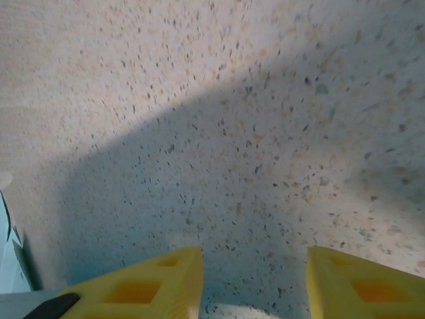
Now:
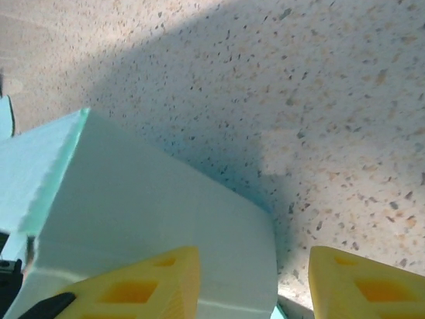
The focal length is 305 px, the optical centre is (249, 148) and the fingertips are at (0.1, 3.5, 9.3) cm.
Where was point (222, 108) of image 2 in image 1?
[148, 221]
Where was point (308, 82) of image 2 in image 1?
[196, 207]
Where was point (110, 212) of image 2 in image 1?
out of view
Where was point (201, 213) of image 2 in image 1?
out of view
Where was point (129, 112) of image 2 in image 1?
[88, 216]
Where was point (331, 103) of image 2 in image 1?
[213, 226]
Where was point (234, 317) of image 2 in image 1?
out of view
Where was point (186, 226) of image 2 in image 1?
out of view
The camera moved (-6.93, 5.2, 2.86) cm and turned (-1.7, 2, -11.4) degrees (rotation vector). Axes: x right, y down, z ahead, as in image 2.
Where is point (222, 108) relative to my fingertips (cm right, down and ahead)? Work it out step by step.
In image 1: (148, 221)
Lens distortion: small
Corrected for the turn = (148, 221) rotated by (1.7, -2, 11.4) degrees = (125, 190)
Parallax in x = 125 - 222 = -97 px
Pixels from centre = 125 - 249 = -124 px
Depth = (focal length · move right - pixels from centre · move ahead) / parallax = (305 · (-6.93) - (-124) · 2.86) / (-97) = (-2113.65 - (-354.64)) / (-97) = -1759.01 / (-97) = 18.1 cm
Right of the camera = (x - centre x) · depth / focal length = (222 - 249) · 18.1 / 305 = -1.6 cm
Down from the camera = (y - centre y) · depth / focal length = (108 - 148) · 18.1 / 305 = -2.4 cm
From the fingertips = (right, down, depth) - fingertips = (-1.6, -2.4, 18.1) - (0.1, 3.5, 9.3) = (-1.7, -5.9, 8.8) cm
Would the fingertips close on that exact spot? no
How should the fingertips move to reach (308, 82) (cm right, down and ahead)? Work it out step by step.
In image 1: (196, 207)
Lens distortion: small
Corrected for the turn = (196, 207) rotated by (1.7, -2, 11.4) degrees = (176, 185)
Parallax in x = 176 - 308 = -132 px
Pixels from centre = 176 - 249 = -73 px
Depth = (focal length · move right - pixels from centre · move ahead) / parallax = (305 · (-6.93) - (-73) · 2.86) / (-132) = (-2113.65 - (-208.78)) / (-132) = -1904.87 / (-132) = 14.4 cm
Right of the camera = (x - centre x) · depth / focal length = (308 - 249) · 14.4 / 305 = 2.8 cm
Down from the camera = (y - centre y) · depth / focal length = (82 - 148) · 14.4 / 305 = -3.1 cm
From the fingertips = (right, down, depth) - fingertips = (2.8, -3.1, 14.4) - (0.1, 3.5, 9.3) = (2.7, -6.6, 5.1) cm
Would the fingertips close on that exact spot? no
